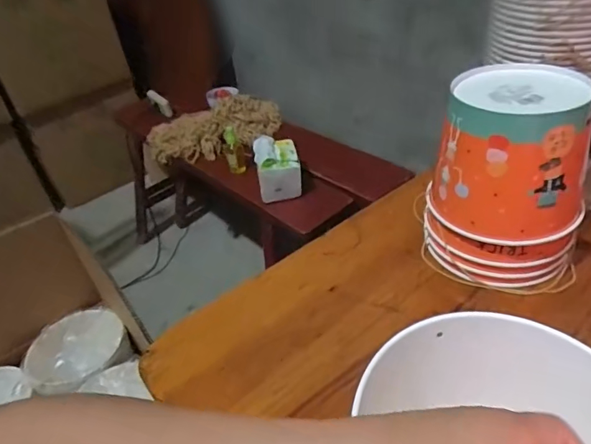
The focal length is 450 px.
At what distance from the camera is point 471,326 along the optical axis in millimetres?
299

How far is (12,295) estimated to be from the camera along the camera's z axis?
2.573 feet

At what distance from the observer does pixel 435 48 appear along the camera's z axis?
1.195 metres

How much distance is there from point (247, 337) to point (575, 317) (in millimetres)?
335

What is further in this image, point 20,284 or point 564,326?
point 20,284

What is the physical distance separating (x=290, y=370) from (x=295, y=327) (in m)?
0.048

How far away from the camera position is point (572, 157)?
0.409 m

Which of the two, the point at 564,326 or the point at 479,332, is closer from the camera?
the point at 479,332

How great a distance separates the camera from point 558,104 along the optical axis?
405mm

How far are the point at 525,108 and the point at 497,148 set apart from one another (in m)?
0.047

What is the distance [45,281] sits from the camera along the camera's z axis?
0.869m

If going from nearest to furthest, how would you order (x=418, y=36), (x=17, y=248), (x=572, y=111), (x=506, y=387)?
(x=506, y=387), (x=572, y=111), (x=17, y=248), (x=418, y=36)

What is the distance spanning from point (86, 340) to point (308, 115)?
126.3 cm

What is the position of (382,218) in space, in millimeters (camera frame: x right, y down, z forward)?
(118, -4, 598)

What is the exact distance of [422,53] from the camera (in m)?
1.213

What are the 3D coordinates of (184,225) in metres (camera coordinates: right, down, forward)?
(-0.415, 0.012, 1.677)

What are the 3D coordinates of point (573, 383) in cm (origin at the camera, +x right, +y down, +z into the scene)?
(16.9, 9.8, 26.8)

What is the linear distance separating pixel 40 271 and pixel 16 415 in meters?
0.670

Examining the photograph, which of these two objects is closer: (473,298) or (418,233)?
(473,298)

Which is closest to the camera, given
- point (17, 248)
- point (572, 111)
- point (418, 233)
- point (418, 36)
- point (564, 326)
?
point (572, 111)

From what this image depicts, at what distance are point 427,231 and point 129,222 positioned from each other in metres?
1.362

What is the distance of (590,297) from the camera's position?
460 millimetres

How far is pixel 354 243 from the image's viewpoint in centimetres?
56.8
